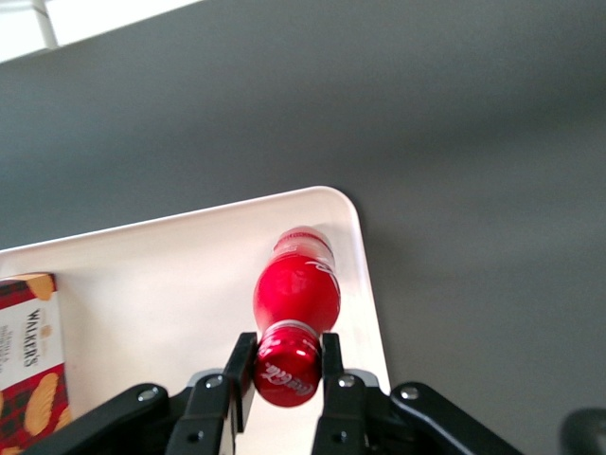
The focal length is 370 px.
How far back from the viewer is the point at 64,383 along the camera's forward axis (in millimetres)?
360

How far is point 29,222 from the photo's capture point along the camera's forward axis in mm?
356

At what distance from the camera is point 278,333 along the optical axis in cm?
13.5

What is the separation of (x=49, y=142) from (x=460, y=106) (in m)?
0.390

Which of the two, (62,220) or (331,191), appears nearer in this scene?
(331,191)

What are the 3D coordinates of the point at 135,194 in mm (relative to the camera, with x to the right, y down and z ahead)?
(-164, -32, 348)

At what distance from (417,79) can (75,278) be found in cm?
37.7

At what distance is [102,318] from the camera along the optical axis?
357mm

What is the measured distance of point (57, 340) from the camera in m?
0.356

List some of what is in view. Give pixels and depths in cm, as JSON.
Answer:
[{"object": "bottle", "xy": [297, 292], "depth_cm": 17.1}]

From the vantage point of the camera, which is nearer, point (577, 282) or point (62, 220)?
point (577, 282)

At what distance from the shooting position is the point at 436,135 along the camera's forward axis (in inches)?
12.96

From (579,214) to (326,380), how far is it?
0.327m

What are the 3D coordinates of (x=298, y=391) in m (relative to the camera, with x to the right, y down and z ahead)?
(-0.003, 0.059, 0.130)

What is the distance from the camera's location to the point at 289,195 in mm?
336

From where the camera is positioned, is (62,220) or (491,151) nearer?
(491,151)

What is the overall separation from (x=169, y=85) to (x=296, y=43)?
0.409 ft

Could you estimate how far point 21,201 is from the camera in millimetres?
356
